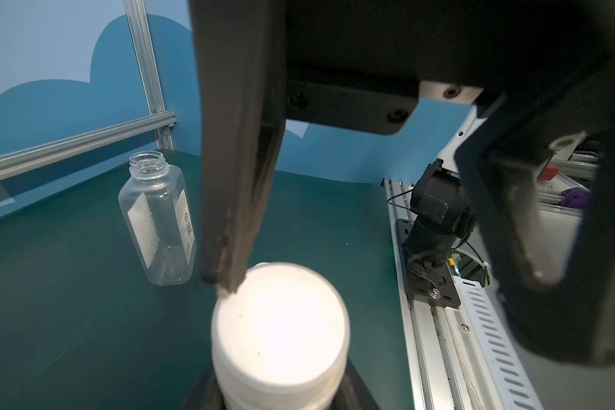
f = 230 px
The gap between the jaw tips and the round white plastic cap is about 40 millimeters.
